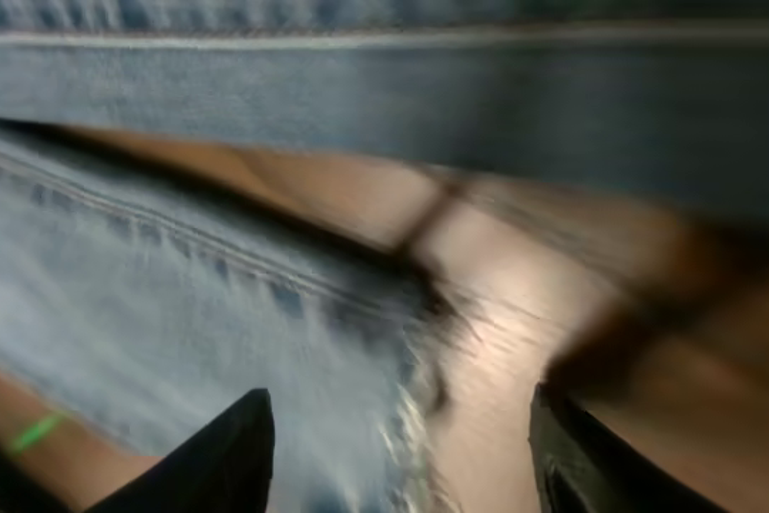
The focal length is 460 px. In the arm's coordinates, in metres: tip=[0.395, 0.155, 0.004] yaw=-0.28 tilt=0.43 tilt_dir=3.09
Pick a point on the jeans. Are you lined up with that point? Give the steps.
Jeans: at (154, 304)
Where the gripper would land: (426, 374)
Gap right in the picture ≈ -0.093 m
Gap up in the picture ≈ -0.009 m (measured in the arm's xy plane; from this camera angle, the point appears above the landing spot)
Picture right, in the arm's axes = (cos(yaw), sin(yaw)) = (cos(-0.28), sin(-0.28)) = (0.961, -0.276)
Picture up, in the arm's axes = (-sin(yaw), cos(yaw)) = (0.276, 0.961)
Move = gap right * picture right + gap up * picture up = -0.093 * (0.961, -0.276) + (-0.009) * (0.276, 0.961) = (-0.092, 0.017) m
Goal = tip + move = (0.395, 0.155) + (-0.092, 0.017) = (0.303, 0.172) m
Distance to move = sqrt((-0.092)^2 + 0.017^2) = 0.094 m
Lined up (within 0.02 m)? 0.094 >= 0.02, so no
